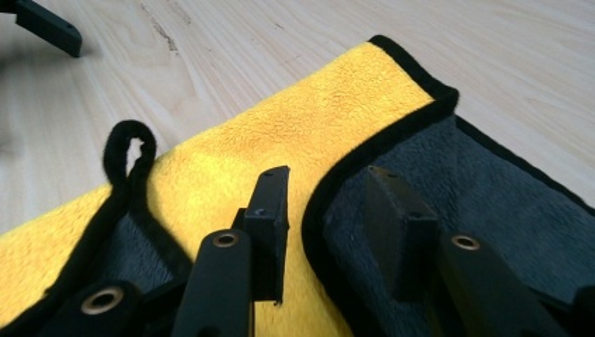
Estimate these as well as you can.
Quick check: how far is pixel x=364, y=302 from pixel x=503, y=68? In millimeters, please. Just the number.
186
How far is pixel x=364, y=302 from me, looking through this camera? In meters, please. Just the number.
0.111
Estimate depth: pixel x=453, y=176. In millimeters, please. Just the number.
143
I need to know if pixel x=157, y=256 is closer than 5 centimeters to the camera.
no
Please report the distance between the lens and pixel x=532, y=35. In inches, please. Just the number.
8.7
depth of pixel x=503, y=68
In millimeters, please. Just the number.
203
